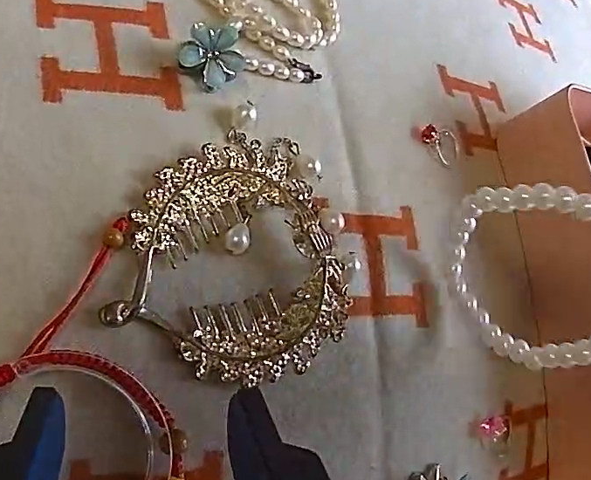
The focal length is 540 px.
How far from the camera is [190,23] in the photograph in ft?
0.583

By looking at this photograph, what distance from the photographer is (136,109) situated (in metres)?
0.160

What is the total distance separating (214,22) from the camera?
0.600ft

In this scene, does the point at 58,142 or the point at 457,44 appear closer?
the point at 58,142

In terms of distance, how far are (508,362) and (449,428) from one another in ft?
0.149

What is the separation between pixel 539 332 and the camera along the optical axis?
23.2 cm

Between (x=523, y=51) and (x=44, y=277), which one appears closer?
(x=44, y=277)

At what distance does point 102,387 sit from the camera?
0.135 metres

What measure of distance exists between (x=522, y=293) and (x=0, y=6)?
23.8cm

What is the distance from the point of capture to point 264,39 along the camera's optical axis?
188mm

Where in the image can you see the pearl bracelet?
(490,332)

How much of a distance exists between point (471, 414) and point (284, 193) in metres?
0.115

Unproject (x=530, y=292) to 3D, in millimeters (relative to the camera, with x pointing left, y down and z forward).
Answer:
(-112, 22, 235)

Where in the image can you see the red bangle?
(168, 455)

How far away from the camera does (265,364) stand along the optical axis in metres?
0.158

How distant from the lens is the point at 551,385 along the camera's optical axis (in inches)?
8.89

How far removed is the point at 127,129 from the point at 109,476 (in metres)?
0.103

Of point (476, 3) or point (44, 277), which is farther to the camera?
point (476, 3)

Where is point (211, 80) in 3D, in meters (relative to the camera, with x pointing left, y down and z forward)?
(0.025, -0.051, 0.167)
